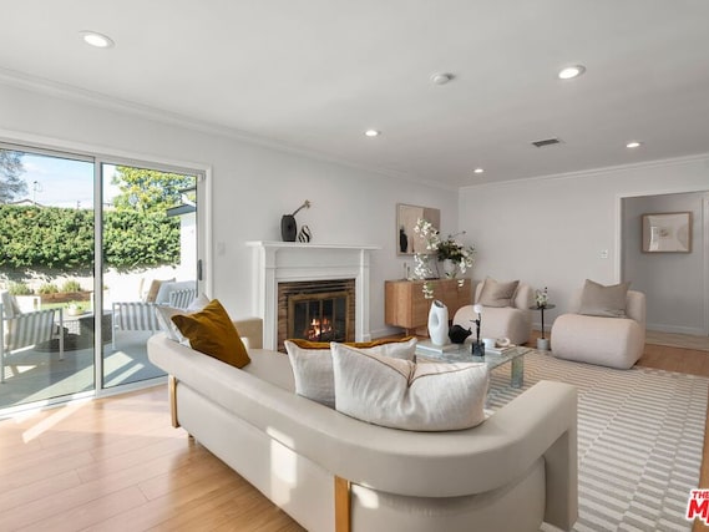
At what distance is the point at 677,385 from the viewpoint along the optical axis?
3592 mm

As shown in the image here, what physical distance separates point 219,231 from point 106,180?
3.43 ft

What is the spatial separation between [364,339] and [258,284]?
5.92 ft

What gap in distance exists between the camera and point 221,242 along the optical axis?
3.91 m

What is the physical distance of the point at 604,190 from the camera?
5.65 metres

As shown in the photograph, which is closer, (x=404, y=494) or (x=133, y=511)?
(x=404, y=494)

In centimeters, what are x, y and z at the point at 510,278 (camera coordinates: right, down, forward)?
(262, 21, 667)

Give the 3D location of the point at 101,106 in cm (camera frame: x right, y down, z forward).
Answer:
(-204, -128, 313)

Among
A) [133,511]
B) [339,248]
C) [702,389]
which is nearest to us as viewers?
[133,511]

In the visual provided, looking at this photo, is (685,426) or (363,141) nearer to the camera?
(685,426)

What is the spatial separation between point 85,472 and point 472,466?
83.1 inches

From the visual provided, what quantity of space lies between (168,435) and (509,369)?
3.19 meters

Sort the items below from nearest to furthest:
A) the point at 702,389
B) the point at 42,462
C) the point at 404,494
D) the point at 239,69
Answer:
the point at 404,494
the point at 42,462
the point at 239,69
the point at 702,389

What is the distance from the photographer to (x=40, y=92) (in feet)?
9.37

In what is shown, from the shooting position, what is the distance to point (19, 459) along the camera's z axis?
7.34ft

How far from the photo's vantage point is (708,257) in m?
5.72

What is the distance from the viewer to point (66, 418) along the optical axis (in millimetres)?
2795

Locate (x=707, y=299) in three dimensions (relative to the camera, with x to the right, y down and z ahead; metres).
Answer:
(5.08, 0.48, 5.76)

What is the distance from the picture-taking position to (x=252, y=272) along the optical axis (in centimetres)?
418

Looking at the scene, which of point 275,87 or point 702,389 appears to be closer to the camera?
point 275,87

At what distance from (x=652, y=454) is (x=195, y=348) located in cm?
274

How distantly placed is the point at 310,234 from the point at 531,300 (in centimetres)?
308

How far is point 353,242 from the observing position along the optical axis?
210 inches
